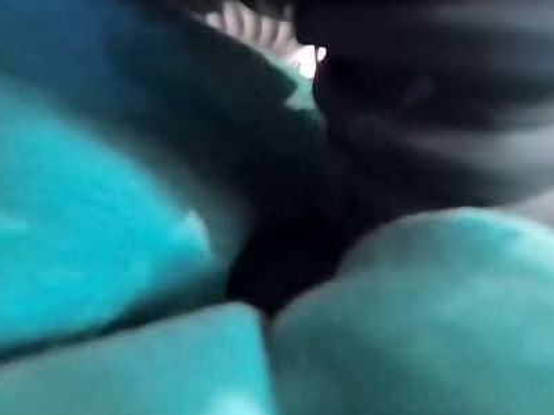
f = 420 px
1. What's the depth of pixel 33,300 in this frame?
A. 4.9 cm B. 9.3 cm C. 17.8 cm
A
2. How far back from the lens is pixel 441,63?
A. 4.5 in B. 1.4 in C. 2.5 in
C
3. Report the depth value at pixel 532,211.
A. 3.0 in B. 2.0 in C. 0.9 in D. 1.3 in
A
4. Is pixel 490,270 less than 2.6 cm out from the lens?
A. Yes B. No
B
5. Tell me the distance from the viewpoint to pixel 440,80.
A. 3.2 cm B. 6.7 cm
B
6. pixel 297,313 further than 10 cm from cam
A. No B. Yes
A
